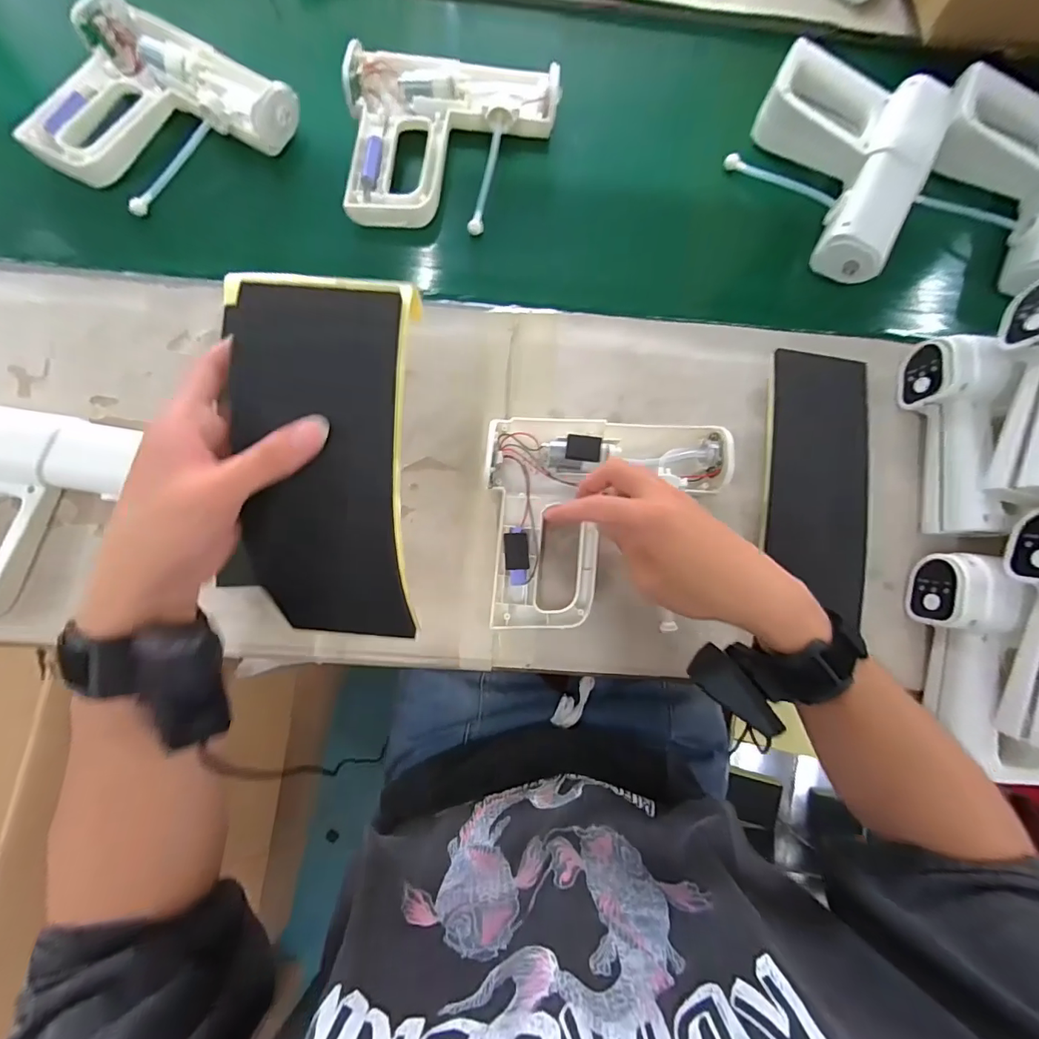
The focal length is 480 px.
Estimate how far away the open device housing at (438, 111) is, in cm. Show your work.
Endpoints: (343, 91), (561, 91)
Real size ≈ 22.2 cm
Apparent size = 561 - 343 = 218 px
Depth = focal length · real size / apparent size = 480 · 22.2 / 218 = 48.9 cm
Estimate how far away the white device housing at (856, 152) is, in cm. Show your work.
Endpoints: (927, 74), (826, 279)
Real size ≈ 23.6 cm
Apparent size = √((927 - 826)² + (279 - 74)²) = 229 px
Depth = focal length · real size / apparent size = 480 · 23.6 / 229 = 49.5 cm
